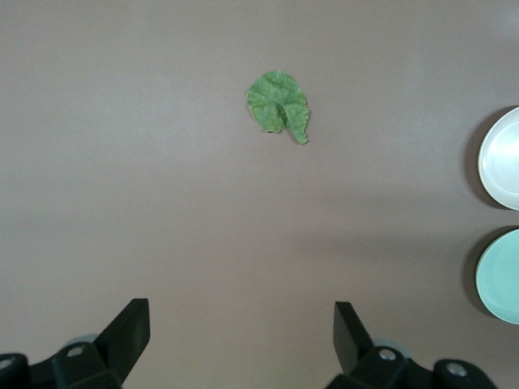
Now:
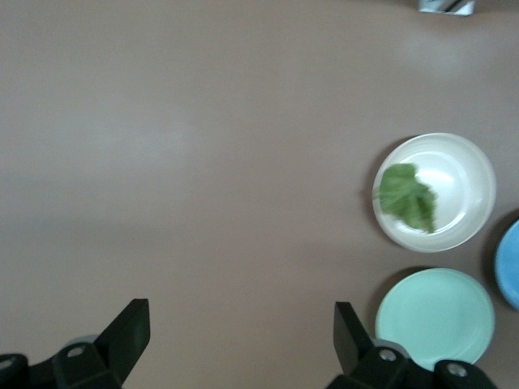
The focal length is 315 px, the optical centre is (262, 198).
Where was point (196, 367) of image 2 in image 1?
[310, 317]
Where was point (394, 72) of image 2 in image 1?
[499, 46]
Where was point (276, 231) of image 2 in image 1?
[385, 195]
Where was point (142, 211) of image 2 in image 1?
[264, 178]
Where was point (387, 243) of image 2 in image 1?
[484, 204]
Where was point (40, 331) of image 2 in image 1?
[172, 287]
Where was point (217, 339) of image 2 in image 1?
[330, 292]
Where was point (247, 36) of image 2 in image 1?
[363, 16]
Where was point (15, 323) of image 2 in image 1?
[149, 281]
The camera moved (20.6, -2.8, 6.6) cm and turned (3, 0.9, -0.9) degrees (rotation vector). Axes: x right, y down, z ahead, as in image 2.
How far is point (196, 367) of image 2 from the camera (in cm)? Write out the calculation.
Same point in image 1: (310, 317)
Lens distortion: small
Corrected for the turn = (310, 317) rotated by (-3, -0.9, 0.9) degrees = (304, 337)
Shift in x = 304 - 196 = 108 px
Pixels from centre = 304 - 262 = 42 px
Depth = (focal length * move right - pixels from centre * move ahead) / shift = (315 * 20.6 - 42 * 6.6) / 108 = (6489 - 277.2) / 108 = 6211.8 / 108 = 57.5 cm
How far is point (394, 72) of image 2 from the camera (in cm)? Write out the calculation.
Same point in image 1: (499, 46)
Lens distortion: small
Corrected for the turn = (499, 46) rotated by (-3, -0.9, 0.9) degrees = (488, 71)
Shift in x = 488 - 394 = 94 px
Pixels from centre = 488 - 262 = 226 px
Depth = (focal length * move right - pixels from centre * move ahead) / shift = (315 * 20.6 - 226 * 6.6) / 94 = (6489 - 1491.6) / 94 = 4997.4 / 94 = 53.2 cm
